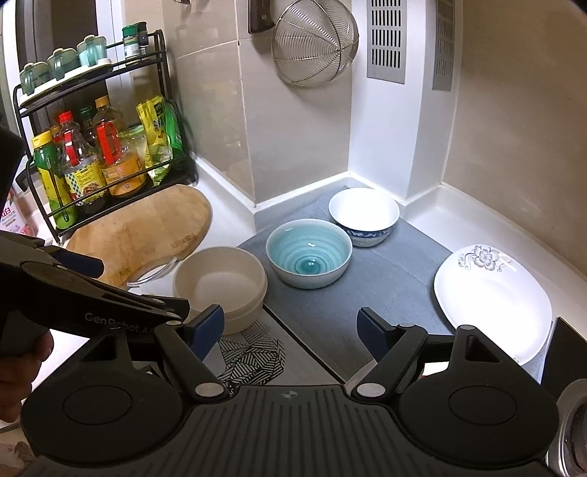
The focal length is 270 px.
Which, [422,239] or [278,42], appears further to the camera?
[422,239]

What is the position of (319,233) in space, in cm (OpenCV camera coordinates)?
(5.3, -1.8, 42.4)

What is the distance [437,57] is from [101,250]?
71.7 cm

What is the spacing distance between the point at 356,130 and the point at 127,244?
19.84 inches

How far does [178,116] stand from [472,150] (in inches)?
25.88

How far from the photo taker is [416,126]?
14.72 inches

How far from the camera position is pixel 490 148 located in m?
0.377

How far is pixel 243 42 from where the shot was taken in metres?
0.306

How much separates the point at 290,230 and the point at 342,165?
8.33 inches

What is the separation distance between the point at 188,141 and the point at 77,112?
0.346 metres

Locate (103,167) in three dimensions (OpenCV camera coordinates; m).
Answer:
(-0.460, -0.194, 0.556)

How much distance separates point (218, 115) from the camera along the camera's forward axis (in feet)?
1.469

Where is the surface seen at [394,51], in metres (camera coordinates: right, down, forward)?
(0.176, -0.310, 0.330)

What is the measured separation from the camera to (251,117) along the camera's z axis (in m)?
0.381

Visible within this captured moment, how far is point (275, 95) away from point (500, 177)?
17.00 inches

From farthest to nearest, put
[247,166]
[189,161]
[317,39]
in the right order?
[189,161], [247,166], [317,39]

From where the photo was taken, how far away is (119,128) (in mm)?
566

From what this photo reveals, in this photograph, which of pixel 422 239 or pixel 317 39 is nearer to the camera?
pixel 317 39

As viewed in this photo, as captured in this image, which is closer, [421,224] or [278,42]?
[278,42]

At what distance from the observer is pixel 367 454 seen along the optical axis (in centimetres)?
3.6

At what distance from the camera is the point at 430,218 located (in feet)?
1.643

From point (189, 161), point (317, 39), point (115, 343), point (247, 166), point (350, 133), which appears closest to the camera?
point (115, 343)

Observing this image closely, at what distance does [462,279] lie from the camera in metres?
0.350
